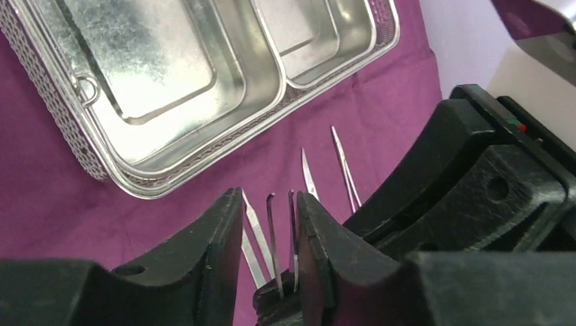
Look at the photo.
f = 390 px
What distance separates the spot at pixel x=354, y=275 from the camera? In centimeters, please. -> 6.9
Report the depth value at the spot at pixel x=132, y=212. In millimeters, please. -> 282
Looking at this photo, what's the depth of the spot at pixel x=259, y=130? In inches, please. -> 11.2
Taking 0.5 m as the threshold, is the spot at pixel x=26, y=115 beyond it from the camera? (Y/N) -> N.
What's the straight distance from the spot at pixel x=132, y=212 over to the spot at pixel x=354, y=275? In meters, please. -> 0.247
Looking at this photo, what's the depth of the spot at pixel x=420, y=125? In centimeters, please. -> 59.0
